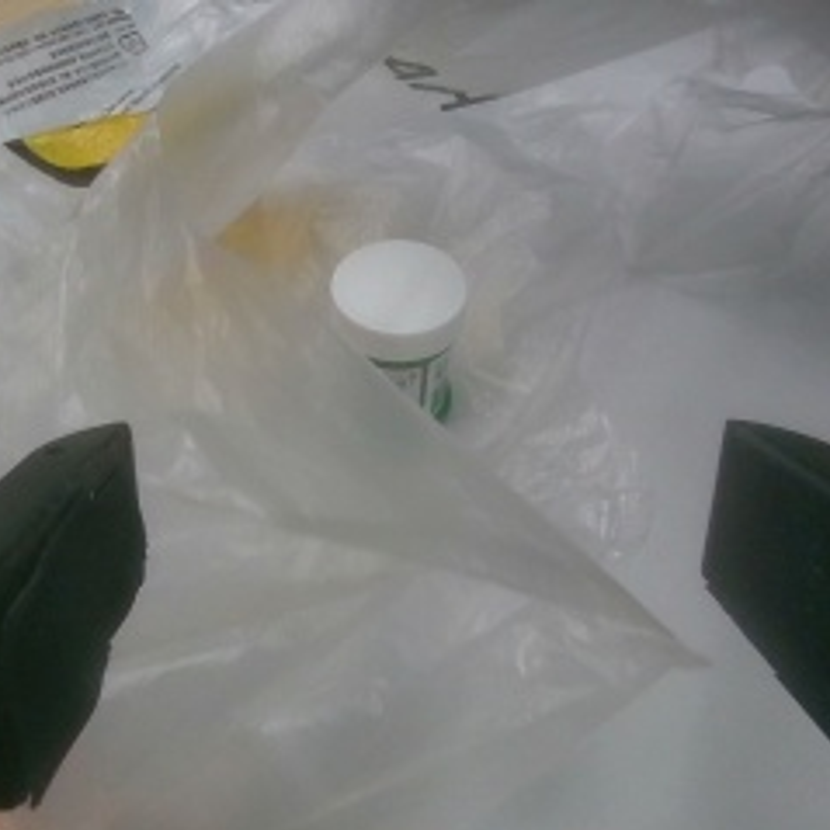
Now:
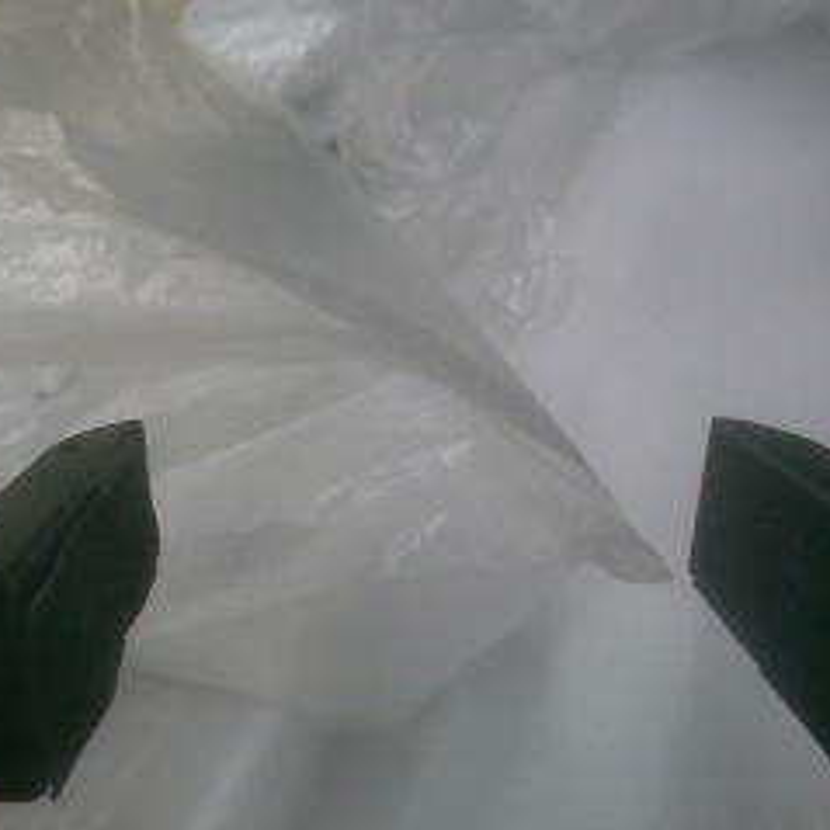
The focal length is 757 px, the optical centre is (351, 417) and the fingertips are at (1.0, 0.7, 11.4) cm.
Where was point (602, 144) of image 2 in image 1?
[673, 369]
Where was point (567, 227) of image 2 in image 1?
[648, 457]
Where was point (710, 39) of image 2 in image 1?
[767, 271]
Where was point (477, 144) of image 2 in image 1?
[562, 363]
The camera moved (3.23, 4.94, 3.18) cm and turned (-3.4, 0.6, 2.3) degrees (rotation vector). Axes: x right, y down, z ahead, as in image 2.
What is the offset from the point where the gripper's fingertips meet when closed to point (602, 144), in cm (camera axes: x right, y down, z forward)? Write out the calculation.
Same point in image 1: (673, 369)
Lens distortion: small
Without the rotation = (673, 369) rotated by (3.4, -0.6, -2.3) degrees = (663, 311)
Disparity in y = 311 - 144 = 167 px
Pixels from centre = 311 - 417 = -106 px
Depth = (focal length * move down - pixels from centre * move ahead) / disparity = (757 * 4.94 - (-106) * 3.18) / 167 = (3739.58 - (-337.08)) / 167 = 4076.66 / 167 = 24.4 cm
Right of the camera = (x - centre x) * depth / focal length = (602 - 351) * 24.4 / 757 = 8.1 cm
Down from the camera = (y - centre y) * depth / focal length = (144 - 417) * 24.4 / 757 = -8.8 cm
Offset = (right, down, depth) - fingertips = (8.1, -8.8, 24.4) - (1.0, 0.7, 11.4) = (7.1, -9.5, 13.0) cm
Between the fingers? no
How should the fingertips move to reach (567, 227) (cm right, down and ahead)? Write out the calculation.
Same point in image 1: (648, 457)
Lens distortion: small
Without the rotation = (648, 457) rotated by (3.4, -0.6, -2.3) degrees = (639, 400)
Disparity in y = 400 - 227 = 173 px
Pixels from centre = 400 - 417 = -17 px
Depth = (focal length * move down - pixels from centre * move ahead) / disparity = (757 * 4.94 - (-17) * 3.18) / 173 = (3739.58 - (-54.06)) / 173 = 3793.64 / 173 = 21.9 cm
Right of the camera = (x - centre x) * depth / focal length = (567 - 351) * 21.9 / 757 = 6.2 cm
Down from the camera = (y - centre y) * depth / focal length = (227 - 417) * 21.9 / 757 = -5.5 cm
Offset = (right, down, depth) - fingertips = (6.2, -5.5, 21.9) - (1.0, 0.7, 11.4) = (5.2, -6.2, 10.5) cm
Between the fingers? no
